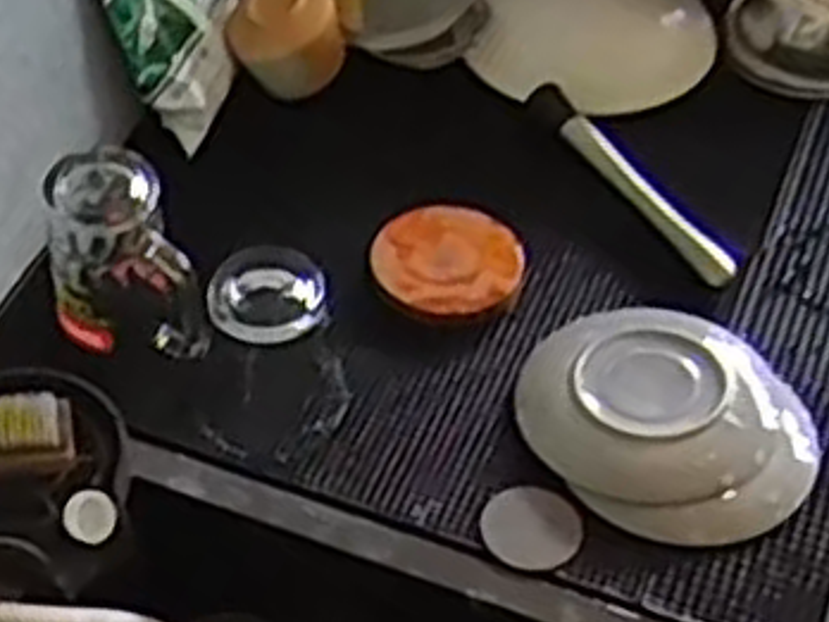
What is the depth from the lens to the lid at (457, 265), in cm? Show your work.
Edges: (367, 265), (526, 265)
Actual size across the line of sight ≈ 10.8 cm
Apparent size = 526 - 367 = 159 px
Focal length ≈ 1410 px
Depth = focal length × actual size / apparent size = 1410 × 10.8 / 159 = 95.8 cm
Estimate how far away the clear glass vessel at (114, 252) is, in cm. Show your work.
Edges: (119, 148), (160, 354)
Actual size across the line of sight ≈ 13.0 cm
Apparent size = √((160 - 119)² + (354 - 148)²) = 210 px
Depth = focal length × actual size / apparent size = 1410 × 13.0 / 210 = 87.3 cm
